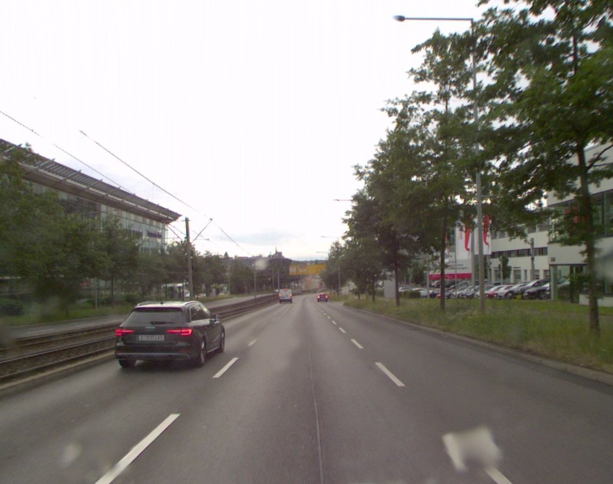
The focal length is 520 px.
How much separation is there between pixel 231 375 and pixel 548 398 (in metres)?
5.48

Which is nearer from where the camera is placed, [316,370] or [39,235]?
[316,370]

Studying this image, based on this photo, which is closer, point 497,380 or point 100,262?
point 497,380

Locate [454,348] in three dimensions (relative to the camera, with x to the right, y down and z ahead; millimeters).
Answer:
(3931, 2819, 13521)

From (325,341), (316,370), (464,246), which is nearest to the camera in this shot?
(316,370)

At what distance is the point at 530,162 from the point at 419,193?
1032 centimetres

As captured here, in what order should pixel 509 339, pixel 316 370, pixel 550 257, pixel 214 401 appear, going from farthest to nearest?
pixel 550 257
pixel 509 339
pixel 316 370
pixel 214 401

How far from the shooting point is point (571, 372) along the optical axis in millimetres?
9131

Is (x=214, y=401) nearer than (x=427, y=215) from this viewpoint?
Yes

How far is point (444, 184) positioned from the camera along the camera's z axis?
70.2 ft

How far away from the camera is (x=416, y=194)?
21474 millimetres

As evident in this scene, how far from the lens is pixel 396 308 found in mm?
32502

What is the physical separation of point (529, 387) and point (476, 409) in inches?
75.8

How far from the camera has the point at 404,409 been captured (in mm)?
6580

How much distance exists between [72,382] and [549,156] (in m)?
10.4

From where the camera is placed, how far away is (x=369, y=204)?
116 feet

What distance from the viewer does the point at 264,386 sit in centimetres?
851

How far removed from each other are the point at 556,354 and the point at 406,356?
3195 mm

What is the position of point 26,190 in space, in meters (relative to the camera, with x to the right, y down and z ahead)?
(-20.45, -3.62, 37.82)

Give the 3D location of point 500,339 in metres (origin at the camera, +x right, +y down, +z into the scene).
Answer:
(5.18, 2.59, 13.69)

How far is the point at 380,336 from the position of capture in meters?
17.9

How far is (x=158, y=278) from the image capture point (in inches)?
2839

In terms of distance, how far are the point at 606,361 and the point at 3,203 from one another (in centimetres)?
3669
